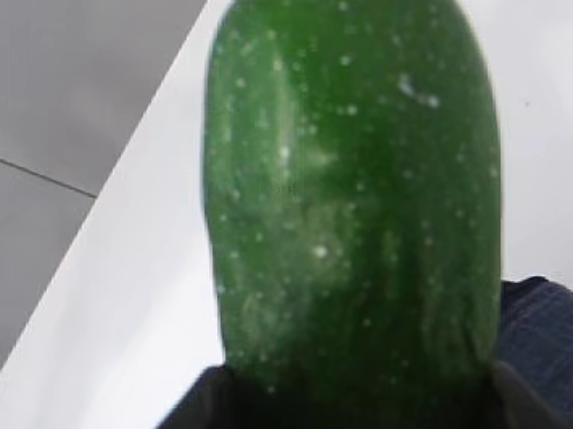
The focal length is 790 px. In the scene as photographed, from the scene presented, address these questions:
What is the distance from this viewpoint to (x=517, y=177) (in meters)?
0.415

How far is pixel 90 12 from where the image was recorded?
104.5 centimetres

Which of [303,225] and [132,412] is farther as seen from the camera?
[132,412]

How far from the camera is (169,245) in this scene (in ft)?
1.962

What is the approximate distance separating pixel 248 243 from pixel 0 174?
1.130 m

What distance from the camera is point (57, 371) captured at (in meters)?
0.646

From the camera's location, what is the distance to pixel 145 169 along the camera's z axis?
0.652 meters

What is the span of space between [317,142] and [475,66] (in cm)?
2.4

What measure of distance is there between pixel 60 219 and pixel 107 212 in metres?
0.611

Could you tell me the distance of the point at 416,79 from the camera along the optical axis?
0.095 meters

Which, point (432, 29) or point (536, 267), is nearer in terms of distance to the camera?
point (432, 29)

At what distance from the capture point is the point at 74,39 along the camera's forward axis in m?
1.062

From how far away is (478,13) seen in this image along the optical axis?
0.471 meters

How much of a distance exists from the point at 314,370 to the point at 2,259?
1.229m

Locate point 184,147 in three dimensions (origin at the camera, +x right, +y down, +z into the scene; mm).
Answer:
(-78, -52, 625)

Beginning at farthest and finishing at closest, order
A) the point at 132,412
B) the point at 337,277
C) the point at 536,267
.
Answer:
the point at 132,412 > the point at 536,267 > the point at 337,277

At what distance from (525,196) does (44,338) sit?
43.5cm

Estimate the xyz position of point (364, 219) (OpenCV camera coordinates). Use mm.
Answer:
(9, 1, 94)

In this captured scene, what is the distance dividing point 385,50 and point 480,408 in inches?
1.92

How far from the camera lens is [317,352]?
0.321 ft

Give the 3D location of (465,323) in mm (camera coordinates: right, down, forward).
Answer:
(23, 14, 101)

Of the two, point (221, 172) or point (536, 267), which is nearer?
point (221, 172)

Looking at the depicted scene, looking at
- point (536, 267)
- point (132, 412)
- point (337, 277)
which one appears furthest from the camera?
point (132, 412)
